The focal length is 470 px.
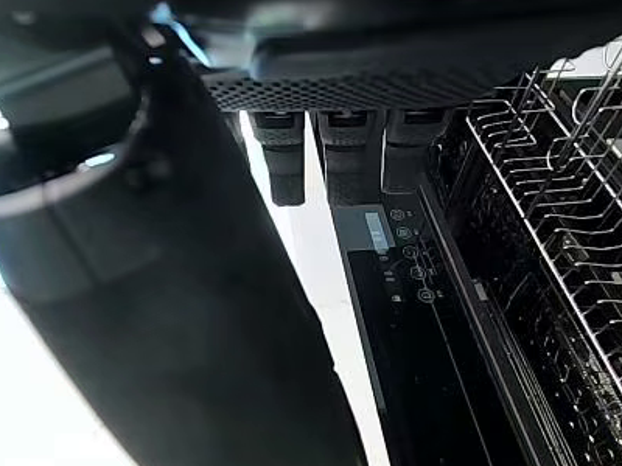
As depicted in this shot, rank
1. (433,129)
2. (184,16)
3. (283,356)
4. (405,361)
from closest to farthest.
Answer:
(184,16), (283,356), (433,129), (405,361)

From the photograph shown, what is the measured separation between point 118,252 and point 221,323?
0.054 ft

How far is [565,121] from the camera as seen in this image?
58.8 cm

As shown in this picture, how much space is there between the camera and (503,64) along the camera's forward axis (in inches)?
2.20

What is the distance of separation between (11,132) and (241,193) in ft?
0.094

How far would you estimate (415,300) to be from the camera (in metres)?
0.404

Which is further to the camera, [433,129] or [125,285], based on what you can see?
[433,129]

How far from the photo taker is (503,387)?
35.4 cm

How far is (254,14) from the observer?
1.93 inches

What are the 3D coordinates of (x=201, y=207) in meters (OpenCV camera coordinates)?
(-0.014, -0.003, 0.058)

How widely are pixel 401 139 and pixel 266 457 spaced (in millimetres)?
99

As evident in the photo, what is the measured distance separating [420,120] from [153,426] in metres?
0.101

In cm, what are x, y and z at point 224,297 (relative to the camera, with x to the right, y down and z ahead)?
(-1.2, 0.9, 6.2)

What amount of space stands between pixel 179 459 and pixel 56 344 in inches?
1.04

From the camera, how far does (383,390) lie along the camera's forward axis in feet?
1.130

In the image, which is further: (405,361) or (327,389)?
(405,361)

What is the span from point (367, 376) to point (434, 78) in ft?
0.883

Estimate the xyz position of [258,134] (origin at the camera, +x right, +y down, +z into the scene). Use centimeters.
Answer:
(-1.6, -3.0, 14.5)

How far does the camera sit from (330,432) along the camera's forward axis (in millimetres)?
83

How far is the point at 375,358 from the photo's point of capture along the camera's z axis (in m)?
0.362

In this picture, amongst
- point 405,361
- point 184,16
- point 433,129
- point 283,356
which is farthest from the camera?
point 405,361

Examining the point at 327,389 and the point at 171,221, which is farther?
the point at 327,389

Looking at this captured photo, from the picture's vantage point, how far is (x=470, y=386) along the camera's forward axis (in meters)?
0.355
